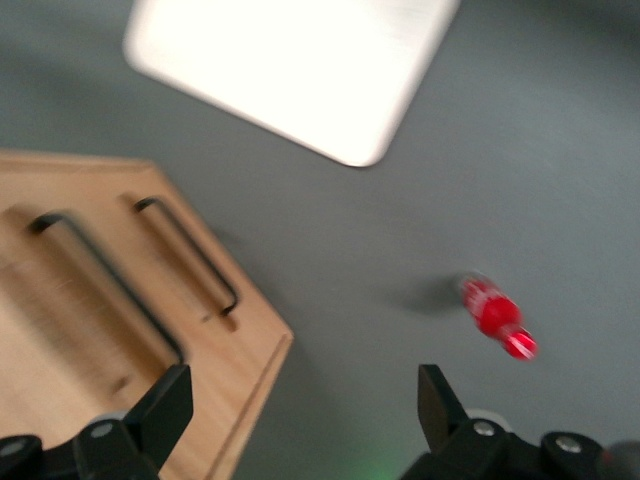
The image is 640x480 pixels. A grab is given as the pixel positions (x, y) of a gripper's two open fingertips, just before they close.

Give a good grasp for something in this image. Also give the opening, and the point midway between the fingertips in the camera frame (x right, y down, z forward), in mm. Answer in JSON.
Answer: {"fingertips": [[485, 357], [545, 325]], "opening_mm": 71, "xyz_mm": [205, 109, 411]}

